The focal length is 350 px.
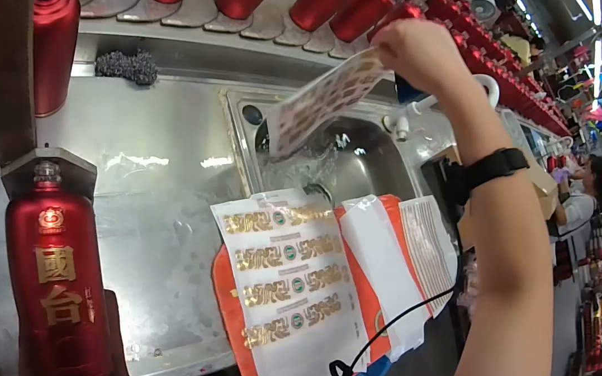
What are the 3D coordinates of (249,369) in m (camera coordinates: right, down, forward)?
(-0.059, 0.229, 0.387)

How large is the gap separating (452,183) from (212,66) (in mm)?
430

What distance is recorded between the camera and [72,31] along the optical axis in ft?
0.886

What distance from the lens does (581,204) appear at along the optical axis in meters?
1.748

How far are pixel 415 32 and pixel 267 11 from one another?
402 mm

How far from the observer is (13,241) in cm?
19.8

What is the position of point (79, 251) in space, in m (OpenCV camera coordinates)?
(-0.167, 0.051, 0.221)

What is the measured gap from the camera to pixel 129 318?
332mm

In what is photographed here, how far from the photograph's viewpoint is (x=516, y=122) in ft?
4.713

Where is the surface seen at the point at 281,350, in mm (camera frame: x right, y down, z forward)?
(-22, 216, 421)

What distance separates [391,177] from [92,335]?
706 mm

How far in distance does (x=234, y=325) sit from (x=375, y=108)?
591 mm

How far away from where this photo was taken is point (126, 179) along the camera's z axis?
38.8 cm

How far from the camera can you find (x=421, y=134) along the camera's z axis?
72.1 centimetres

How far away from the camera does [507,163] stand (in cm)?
29.1

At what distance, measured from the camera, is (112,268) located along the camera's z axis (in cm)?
34.0

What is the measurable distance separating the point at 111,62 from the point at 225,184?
0.247m
